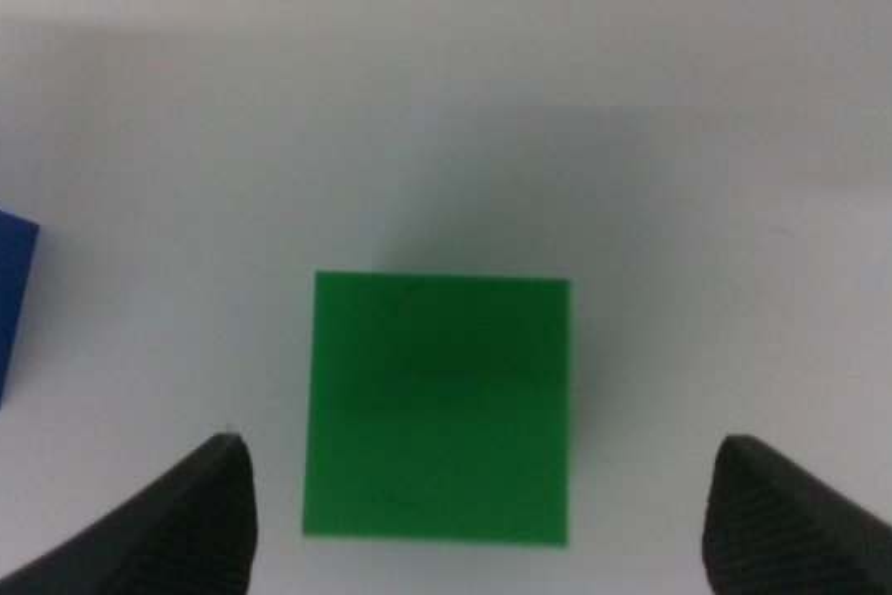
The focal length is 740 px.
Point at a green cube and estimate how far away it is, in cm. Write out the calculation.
Pixel: (435, 453)
Edge pixels: (311, 403), (567, 412)
Size in pixels = √((567 - 311)² + (412 - 403)²) = 256 px
Real size ≈ 5.1 cm
Depth = focal length · real size / size in pixels = 740 · 5.1 / 256 = 14.7 cm
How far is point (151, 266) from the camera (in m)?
0.19
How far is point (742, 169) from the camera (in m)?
0.19
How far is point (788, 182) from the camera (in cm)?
19.1
